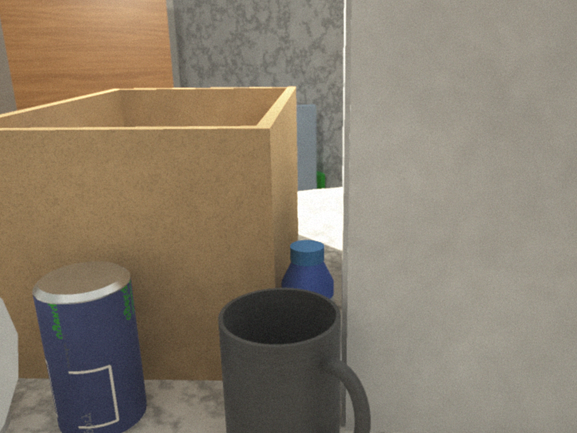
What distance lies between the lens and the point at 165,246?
17.05 inches

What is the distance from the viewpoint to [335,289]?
25.04 inches

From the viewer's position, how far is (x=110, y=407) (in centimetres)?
39.1

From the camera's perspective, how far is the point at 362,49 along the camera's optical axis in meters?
0.318

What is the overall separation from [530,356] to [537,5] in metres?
0.230

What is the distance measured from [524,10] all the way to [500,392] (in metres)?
0.257

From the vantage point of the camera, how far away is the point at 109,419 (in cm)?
39.3

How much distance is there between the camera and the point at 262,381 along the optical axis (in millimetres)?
332

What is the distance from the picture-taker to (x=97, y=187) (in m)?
0.421

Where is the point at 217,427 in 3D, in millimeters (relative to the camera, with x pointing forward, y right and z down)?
(412, -55, 163)

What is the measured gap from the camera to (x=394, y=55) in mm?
317

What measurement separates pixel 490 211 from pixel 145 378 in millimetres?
323

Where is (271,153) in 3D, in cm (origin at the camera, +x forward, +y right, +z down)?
(41.0, -1.3, -4.8)

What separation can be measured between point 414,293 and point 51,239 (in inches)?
11.39

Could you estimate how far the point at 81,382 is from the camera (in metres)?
0.379

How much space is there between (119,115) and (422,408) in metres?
0.577

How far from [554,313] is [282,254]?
0.799 ft

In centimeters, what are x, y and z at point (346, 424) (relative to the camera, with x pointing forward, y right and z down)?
(40.2, 4.4, 15.7)
